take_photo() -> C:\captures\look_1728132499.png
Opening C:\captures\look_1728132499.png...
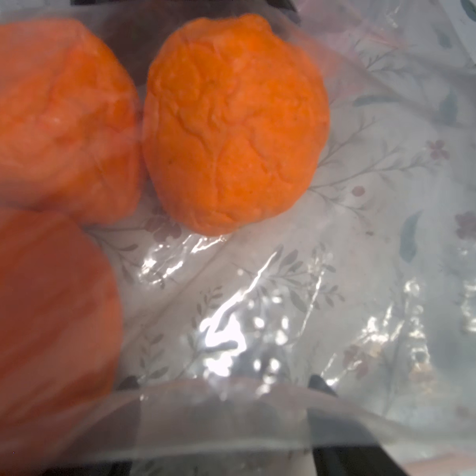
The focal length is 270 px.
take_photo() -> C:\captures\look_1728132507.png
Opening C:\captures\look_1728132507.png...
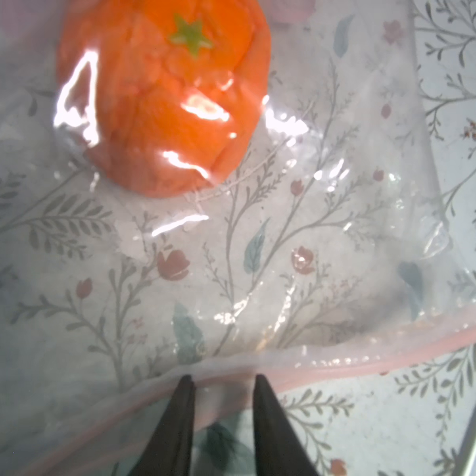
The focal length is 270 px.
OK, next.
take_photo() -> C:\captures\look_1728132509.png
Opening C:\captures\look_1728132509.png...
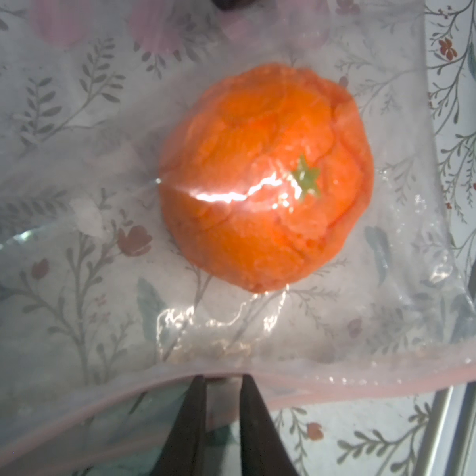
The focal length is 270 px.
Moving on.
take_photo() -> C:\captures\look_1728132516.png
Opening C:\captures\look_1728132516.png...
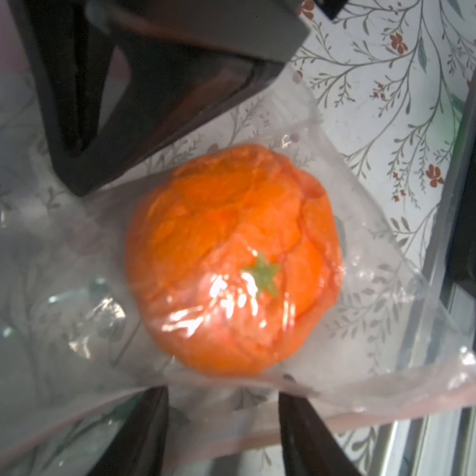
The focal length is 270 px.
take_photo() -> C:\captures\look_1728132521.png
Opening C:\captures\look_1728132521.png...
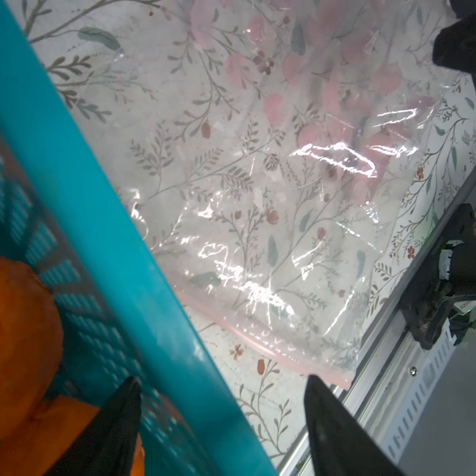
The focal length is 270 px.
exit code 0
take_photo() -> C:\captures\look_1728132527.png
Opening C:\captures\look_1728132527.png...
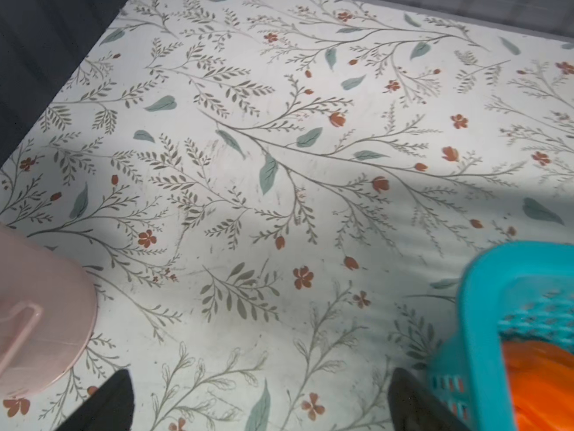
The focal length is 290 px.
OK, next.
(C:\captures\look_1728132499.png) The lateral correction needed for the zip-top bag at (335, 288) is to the right.
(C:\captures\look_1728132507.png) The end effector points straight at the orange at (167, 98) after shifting 0.016 m left and 0.087 m up.
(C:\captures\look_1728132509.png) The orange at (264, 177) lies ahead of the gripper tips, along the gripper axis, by 0.014 m.
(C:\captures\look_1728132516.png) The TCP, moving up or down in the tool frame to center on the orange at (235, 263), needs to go 0.046 m up.
